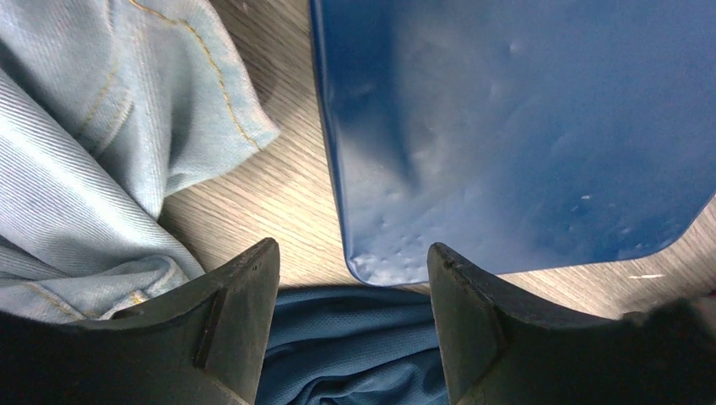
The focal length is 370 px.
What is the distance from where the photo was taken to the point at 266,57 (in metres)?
0.128

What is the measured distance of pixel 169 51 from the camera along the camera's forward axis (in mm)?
105

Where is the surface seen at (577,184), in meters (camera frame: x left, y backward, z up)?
(-0.102, -0.168, 0.010)

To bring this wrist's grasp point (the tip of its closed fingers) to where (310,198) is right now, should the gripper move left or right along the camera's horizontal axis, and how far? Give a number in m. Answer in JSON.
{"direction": "left", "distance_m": 0.020}

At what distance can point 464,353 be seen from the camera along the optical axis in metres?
0.098

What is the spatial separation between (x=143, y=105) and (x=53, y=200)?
0.057 m

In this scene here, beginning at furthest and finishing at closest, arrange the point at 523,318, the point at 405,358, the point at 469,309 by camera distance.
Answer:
the point at 405,358, the point at 469,309, the point at 523,318

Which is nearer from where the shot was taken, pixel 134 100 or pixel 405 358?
pixel 134 100

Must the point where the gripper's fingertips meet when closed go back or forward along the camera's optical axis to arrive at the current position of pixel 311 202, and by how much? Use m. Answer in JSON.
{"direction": "forward", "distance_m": 0.025}

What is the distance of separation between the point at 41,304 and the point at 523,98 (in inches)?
7.61

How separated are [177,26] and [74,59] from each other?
4.3cm

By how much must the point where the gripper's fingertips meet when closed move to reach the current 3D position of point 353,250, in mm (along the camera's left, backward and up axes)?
(0, -34, -5)

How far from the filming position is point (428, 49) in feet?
0.406

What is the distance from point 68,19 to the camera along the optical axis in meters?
0.108

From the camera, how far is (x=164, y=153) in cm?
12.6

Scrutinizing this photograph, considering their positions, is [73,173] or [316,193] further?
[316,193]

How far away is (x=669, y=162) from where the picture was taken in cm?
16.4

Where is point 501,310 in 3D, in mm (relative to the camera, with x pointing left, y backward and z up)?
(-31, -78, -23)

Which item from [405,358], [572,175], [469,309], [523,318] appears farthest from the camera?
[405,358]

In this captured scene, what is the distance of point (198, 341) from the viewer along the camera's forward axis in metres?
0.075

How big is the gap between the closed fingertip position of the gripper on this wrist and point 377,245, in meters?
0.036

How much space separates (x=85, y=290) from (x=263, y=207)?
7.6 centimetres

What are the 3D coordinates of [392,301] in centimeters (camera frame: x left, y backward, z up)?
(-2.1, -22.0, -5.8)

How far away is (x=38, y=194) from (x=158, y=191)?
0.127ft

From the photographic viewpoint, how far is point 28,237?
136 mm

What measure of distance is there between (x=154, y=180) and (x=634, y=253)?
0.808 feet
